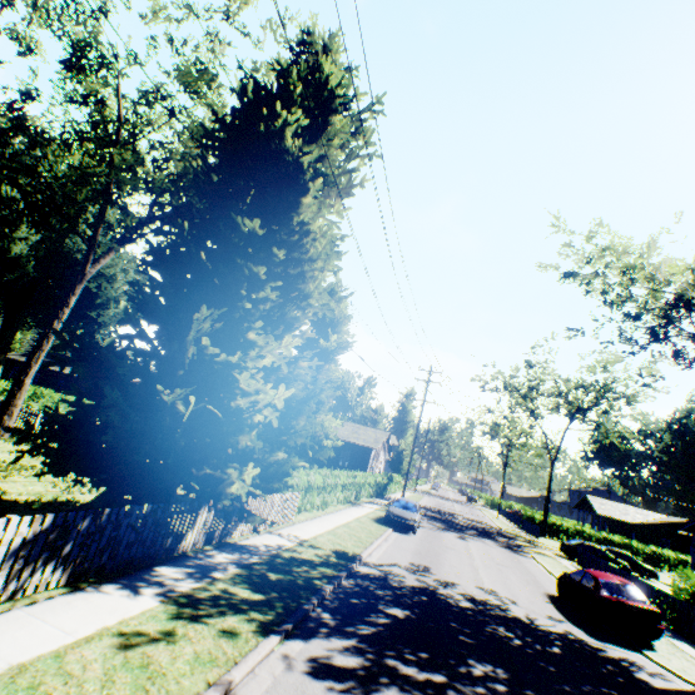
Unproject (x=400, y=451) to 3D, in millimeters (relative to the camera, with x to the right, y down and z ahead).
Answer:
(7205, 14213, 54972)

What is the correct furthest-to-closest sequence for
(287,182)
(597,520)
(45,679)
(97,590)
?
(597,520) > (287,182) > (97,590) > (45,679)

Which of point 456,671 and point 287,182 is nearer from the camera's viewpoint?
point 456,671

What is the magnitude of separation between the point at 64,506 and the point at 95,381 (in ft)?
15.1

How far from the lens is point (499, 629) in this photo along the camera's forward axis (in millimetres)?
10835

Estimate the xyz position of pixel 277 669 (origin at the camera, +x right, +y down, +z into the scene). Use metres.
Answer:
(-1.10, 5.03, 6.25)

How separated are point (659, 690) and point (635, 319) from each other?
49.5ft

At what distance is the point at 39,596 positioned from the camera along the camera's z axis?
622 cm

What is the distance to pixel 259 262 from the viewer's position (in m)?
10.1

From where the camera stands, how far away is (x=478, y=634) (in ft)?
33.0

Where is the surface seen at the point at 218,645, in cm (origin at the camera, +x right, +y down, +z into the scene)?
(-201, 464, 624)

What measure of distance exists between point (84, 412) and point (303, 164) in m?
7.88

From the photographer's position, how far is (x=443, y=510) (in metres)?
46.4

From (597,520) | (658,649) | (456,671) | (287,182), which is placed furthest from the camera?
(597,520)

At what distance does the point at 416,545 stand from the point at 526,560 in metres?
10.1

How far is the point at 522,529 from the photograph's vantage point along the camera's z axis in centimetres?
4896

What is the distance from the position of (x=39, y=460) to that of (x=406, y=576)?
14711mm

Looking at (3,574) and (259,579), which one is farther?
(259,579)

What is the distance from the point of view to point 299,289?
11.9m

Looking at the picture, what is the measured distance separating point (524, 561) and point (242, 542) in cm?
1988

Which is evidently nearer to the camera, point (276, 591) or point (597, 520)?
point (276, 591)

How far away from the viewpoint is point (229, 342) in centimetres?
1007

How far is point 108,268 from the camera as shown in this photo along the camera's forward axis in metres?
37.4
